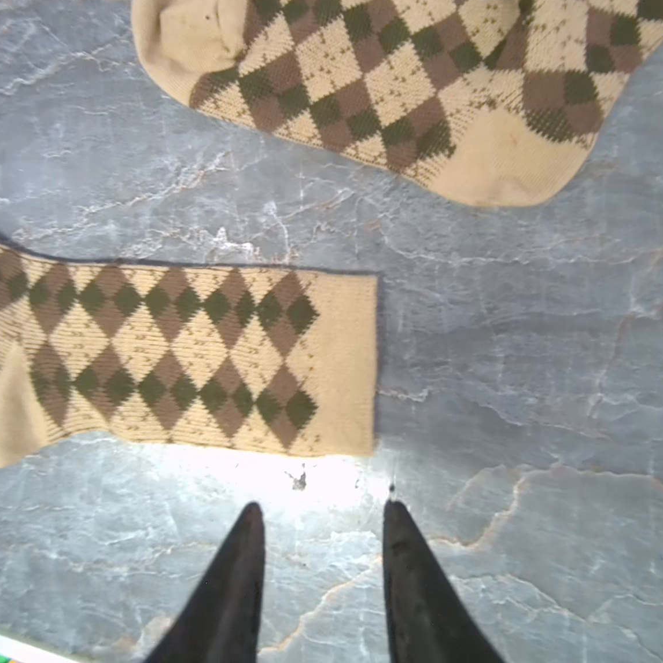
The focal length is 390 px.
Straight-line range from the fingertips to the tan argyle knit sock at (231, 357): 94 mm.
